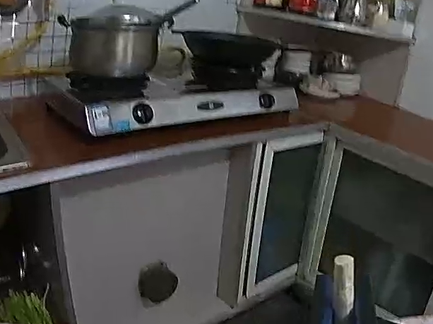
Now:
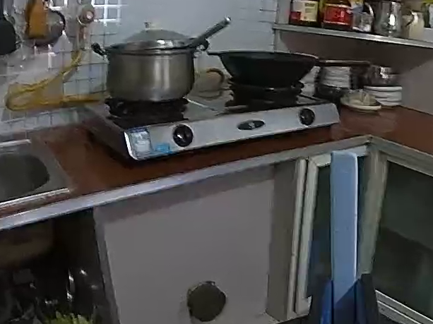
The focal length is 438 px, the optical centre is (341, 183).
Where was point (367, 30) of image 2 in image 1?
[331, 17]
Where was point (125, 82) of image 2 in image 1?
[88, 57]
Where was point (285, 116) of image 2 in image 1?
[245, 99]
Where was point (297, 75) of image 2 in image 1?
[259, 58]
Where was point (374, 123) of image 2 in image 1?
[332, 111]
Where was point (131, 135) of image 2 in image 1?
[91, 111]
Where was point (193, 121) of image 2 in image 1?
[153, 99]
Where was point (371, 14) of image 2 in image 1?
[337, 2]
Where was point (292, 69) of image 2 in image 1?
[255, 52]
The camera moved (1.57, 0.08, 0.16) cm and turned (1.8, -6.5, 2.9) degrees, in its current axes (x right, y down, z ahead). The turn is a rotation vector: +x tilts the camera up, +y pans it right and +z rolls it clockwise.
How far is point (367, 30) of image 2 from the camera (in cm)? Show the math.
Match in image 1: (331, 17)
Lens distortion: too large to triangulate
Depth by eye ≈ 165.1 cm
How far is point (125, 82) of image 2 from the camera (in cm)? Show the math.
Match in image 1: (88, 57)
Lens distortion: too large to triangulate
Depth by eye ≈ 96.6 cm
